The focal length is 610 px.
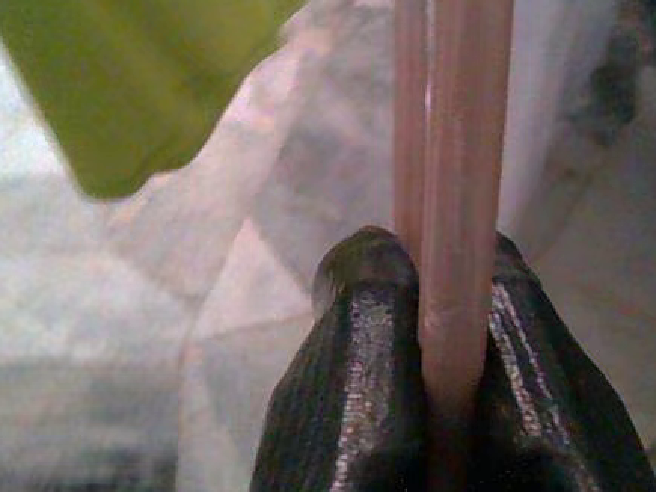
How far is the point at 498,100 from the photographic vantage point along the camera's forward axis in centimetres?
5.9

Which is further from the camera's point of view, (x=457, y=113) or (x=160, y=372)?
(x=160, y=372)

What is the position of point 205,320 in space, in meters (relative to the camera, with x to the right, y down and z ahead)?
(-0.157, 0.095, 0.820)

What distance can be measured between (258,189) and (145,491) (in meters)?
0.405

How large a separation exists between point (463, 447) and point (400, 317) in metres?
0.015

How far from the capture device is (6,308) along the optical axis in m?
0.857

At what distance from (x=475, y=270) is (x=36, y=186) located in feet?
3.182

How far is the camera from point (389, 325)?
0.211 ft

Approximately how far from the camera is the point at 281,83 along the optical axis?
95.6 centimetres

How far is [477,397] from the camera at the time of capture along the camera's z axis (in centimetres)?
6.3

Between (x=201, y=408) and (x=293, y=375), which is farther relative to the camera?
(x=201, y=408)

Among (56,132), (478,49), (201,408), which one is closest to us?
(478,49)

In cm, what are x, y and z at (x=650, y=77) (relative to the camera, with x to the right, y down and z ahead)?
(48.2, -25.1, 87.7)

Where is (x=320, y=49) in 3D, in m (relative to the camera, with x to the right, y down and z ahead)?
(-0.012, -0.316, 0.975)

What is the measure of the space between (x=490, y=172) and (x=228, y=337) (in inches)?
30.36

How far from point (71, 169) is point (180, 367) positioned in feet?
1.124

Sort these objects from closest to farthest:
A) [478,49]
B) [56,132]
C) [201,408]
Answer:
[478,49]
[56,132]
[201,408]

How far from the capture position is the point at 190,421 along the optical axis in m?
0.772

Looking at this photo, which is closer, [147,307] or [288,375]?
[288,375]

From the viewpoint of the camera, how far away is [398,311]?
0.066 metres

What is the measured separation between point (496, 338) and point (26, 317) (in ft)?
2.927

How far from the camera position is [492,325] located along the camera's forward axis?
2.53 inches

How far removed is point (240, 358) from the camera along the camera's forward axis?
2.611ft
